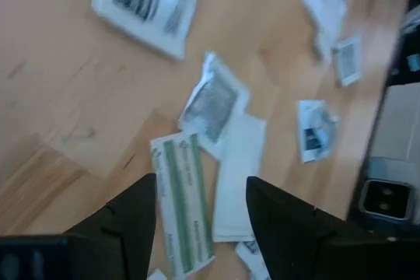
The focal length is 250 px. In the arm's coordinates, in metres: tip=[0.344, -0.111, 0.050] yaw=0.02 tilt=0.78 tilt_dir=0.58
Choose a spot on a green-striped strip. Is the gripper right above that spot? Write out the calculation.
Green-striped strip: pixel (181, 200)
Where the gripper would land: (153, 179)
Error right in the image ~ 0.020 m
Error up in the image ~ -0.013 m
Image right, in the arm's axes = (cos(yaw), sin(yaw)) = (cos(0.02), sin(0.02)) = (1.000, 0.020)
Image up, in the arm's axes = (-sin(yaw), cos(yaw)) = (-0.020, 1.000)
Move = error right * image right + error up * image up = 0.020 * (1.000, 0.020) + (-0.013) * (-0.020, 1.000) = (0.020, -0.013) m
Goal = tip + move = (0.344, -0.111) + (0.020, -0.013) = (0.364, -0.124) m
Distance to move = sqrt(0.020**2 + (-0.013)**2) = 0.024 m
Lined up (within 0.02 m)? 0.024 >= 0.02, so no
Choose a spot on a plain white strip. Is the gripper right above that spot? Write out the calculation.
Plain white strip: pixel (236, 179)
Where the gripper would land: (153, 179)
Error right in the image ~ 0.067 m
Error up in the image ~ -0.004 m
Image right, in the arm's axes = (cos(yaw), sin(yaw)) = (cos(0.02), sin(0.02)) = (1.000, 0.020)
Image up, in the arm's axes = (-sin(yaw), cos(yaw)) = (-0.020, 1.000)
Move = error right * image right + error up * image up = 0.067 * (1.000, 0.020) + (-0.004) * (-0.020, 1.000) = (0.067, -0.003) m
Goal = tip + move = (0.344, -0.111) + (0.067, -0.003) = (0.411, -0.114) m
Distance to move = sqrt(0.067**2 + (-0.003)**2) = 0.067 m
Lined up (within 0.02 m)? 0.067 >= 0.02, so no
